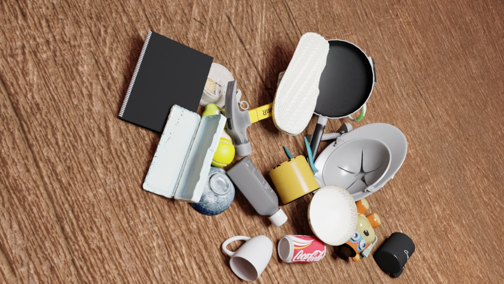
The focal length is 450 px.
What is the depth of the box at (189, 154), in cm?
94.0
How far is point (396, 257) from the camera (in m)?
1.202
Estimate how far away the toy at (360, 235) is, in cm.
117.1
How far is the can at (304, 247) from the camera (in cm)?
106.7
